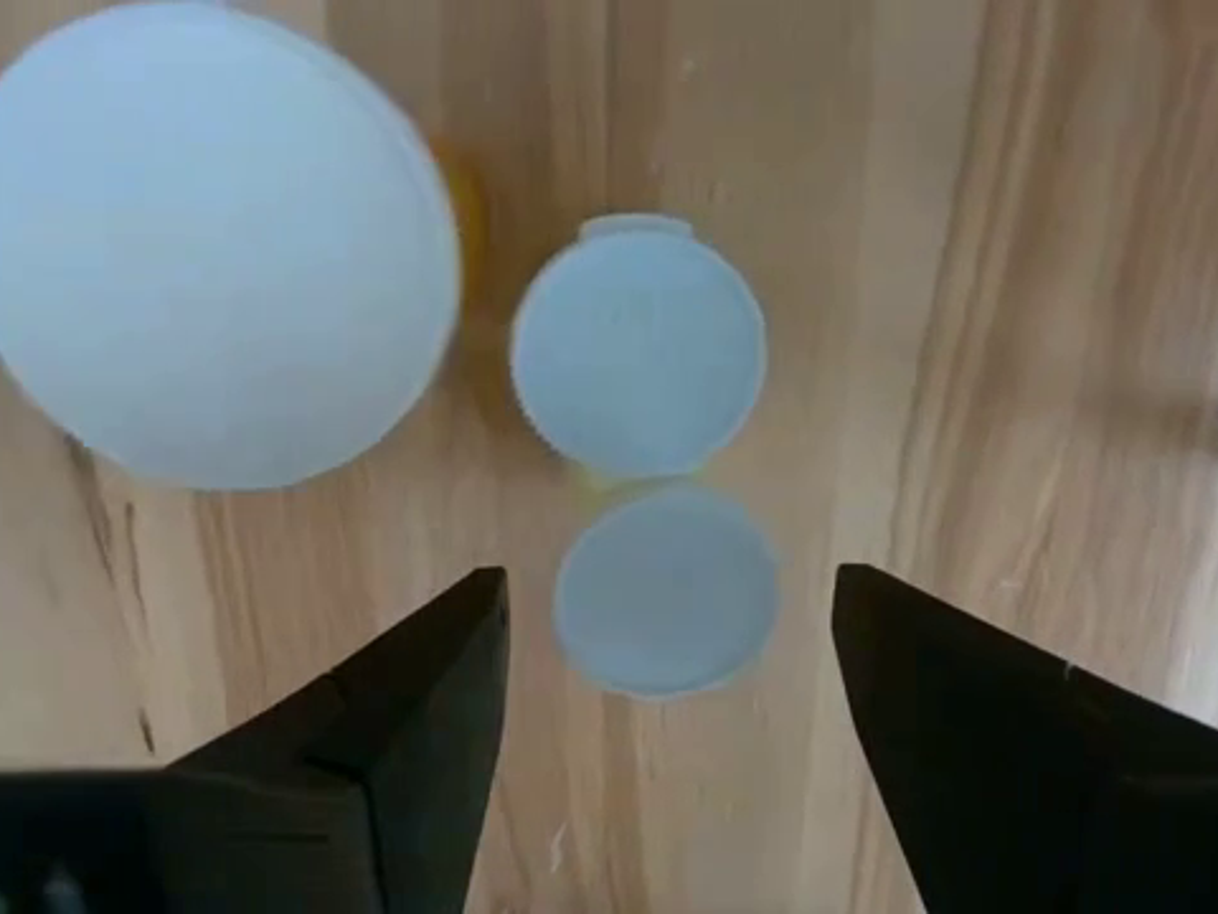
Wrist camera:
Fingers open to 10 mm. Is the small cap located at (668, 575) narrow enough for them? (Y/N)
N
To head to the large cap located at (204, 227), should the small cap located at (668, 575) move down or up in the image?
up
Which horizontal direction does the small cap located at (668, 575) take toward the large cap located at (204, 227) in this image, right or left?
left
